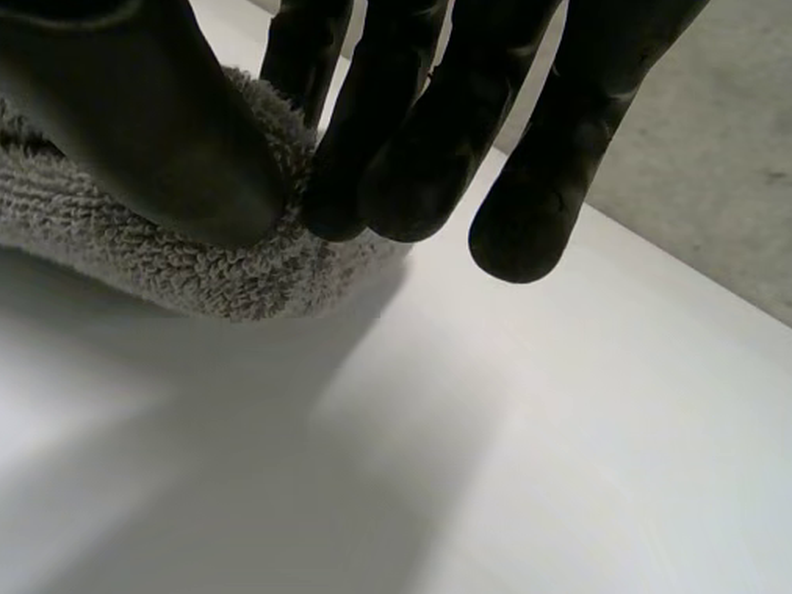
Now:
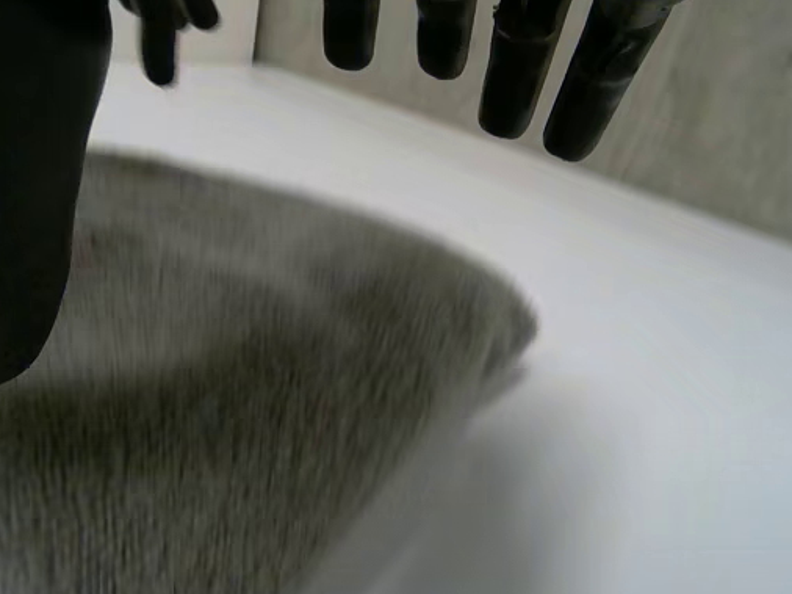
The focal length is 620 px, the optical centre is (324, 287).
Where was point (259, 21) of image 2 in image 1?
out of view
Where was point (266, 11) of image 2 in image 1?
out of view
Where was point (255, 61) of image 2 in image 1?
out of view
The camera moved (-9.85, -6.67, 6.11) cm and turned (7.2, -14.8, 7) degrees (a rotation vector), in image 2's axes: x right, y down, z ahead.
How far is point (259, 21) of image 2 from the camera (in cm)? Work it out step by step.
Match in image 1: out of view, so can't triangulate
Depth ~ 93.2 cm
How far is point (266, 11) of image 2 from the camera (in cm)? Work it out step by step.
Match in image 1: out of view, so can't triangulate
Depth ~ 92.3 cm
